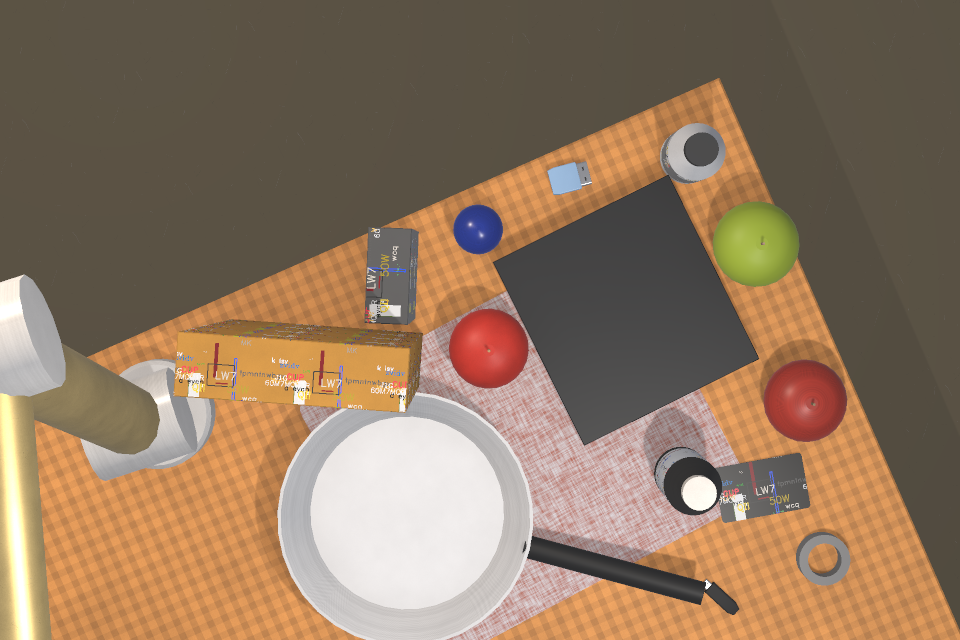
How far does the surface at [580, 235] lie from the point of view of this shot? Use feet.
~5.6 feet
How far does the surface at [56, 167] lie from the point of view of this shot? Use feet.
~8.7 feet
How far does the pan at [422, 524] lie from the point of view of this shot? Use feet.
~5.7 feet
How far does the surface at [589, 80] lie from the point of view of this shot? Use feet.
~8.7 feet
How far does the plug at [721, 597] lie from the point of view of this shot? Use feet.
~5.7 feet
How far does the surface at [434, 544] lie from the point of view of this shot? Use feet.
~5.7 feet
